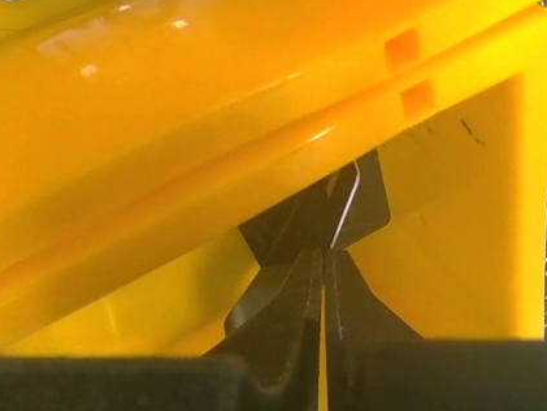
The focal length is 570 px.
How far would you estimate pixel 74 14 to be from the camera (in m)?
0.14

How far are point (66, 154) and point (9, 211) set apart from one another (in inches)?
0.51

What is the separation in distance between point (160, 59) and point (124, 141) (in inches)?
0.98

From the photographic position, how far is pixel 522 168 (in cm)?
12.5

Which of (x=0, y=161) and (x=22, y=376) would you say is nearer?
(x=22, y=376)

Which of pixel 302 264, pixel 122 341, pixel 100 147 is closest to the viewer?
pixel 100 147

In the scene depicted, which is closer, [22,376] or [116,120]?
[22,376]

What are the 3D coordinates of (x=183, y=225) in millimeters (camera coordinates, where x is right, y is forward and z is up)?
(-15, 99, -3)

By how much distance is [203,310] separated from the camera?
0.21 meters

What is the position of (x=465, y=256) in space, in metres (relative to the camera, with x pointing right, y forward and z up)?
(0.057, 0.162, -0.015)

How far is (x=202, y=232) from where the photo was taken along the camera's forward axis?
0.10 m

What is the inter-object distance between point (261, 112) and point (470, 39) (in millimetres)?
44

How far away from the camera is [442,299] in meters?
0.19

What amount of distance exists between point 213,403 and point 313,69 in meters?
0.07

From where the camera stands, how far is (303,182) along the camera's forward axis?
4.08 inches

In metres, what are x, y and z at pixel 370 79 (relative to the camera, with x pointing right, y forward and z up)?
(0.018, 0.100, 0.023)

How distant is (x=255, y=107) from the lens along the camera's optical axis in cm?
9.5

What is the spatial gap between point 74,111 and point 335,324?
0.200 feet

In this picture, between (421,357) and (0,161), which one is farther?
(0,161)

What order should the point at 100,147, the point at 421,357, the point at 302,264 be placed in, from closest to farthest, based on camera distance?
the point at 421,357, the point at 100,147, the point at 302,264

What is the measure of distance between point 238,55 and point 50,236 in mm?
45

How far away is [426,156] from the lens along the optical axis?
6.08 inches

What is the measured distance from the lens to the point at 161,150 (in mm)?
94
